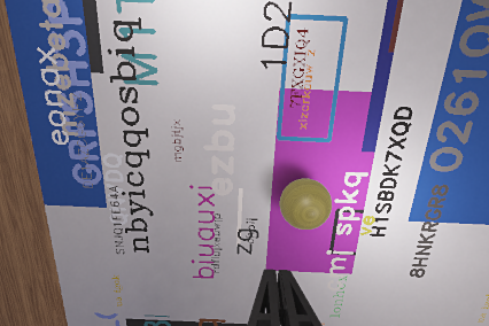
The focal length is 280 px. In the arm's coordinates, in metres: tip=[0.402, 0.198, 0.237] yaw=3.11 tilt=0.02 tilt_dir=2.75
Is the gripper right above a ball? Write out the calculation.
Ball: at (305, 203)
Where the gripper would land: (260, 169)
Gap right in the picture ≈ 0.034 m
Gap up in the picture ≈ -0.015 m
Picture right, in the arm's axes = (cos(yaw), sin(yaw)) = (cos(3.11), sin(3.11)) = (-1.000, 0.032)
Picture up, in the arm's axes = (-sin(yaw), cos(yaw)) = (-0.032, -1.000)
Move = gap right * picture right + gap up * picture up = 0.034 * (-1.000, 0.032) + (-0.015) * (-0.032, -1.000) = (-0.034, 0.016) m
Target = tip + move = (0.402, 0.198) + (-0.034, 0.016) = (0.368, 0.214) m
Length of the move = sqrt((-0.034)^2 + 0.016^2) = 0.038 m
Lined up (within 0.02 m)? 0.038 >= 0.02, so no
